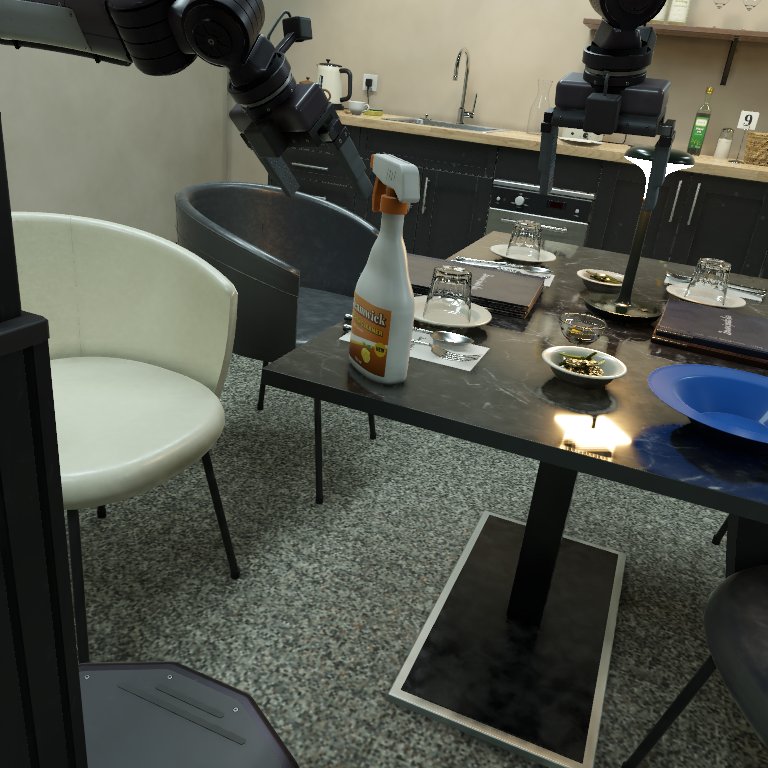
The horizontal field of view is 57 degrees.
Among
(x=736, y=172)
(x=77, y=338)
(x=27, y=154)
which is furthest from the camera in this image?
(x=27, y=154)

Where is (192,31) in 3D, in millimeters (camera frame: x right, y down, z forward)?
(-180, -331, 657)

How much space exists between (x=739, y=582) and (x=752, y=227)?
2.287m

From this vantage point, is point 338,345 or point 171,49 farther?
point 338,345

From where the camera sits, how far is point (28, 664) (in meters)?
0.551

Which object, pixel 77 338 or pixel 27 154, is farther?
pixel 27 154

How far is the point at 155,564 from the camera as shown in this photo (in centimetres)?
164.0

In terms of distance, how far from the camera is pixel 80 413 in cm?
130.8

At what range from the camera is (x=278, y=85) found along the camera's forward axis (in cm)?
70.7

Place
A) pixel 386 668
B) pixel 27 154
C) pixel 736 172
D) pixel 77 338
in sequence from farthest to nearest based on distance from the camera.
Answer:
pixel 27 154
pixel 736 172
pixel 77 338
pixel 386 668

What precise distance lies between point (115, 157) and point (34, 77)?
0.576 m

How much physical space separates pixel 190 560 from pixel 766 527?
3.999 ft

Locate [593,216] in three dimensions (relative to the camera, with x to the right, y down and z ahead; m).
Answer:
(0.927, -0.741, 3.096)

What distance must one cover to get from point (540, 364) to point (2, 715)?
757 mm

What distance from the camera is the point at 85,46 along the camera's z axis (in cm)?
72.0

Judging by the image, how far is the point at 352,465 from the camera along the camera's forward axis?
84.51 inches

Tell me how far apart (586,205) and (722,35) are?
0.922 m

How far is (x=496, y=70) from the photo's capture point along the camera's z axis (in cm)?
358.9

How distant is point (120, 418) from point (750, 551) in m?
1.110

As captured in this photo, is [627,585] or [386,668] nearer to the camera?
[386,668]

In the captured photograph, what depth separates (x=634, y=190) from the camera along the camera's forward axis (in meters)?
3.004

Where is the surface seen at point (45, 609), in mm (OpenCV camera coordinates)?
(-268, 179, 554)

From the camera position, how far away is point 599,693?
1.394m
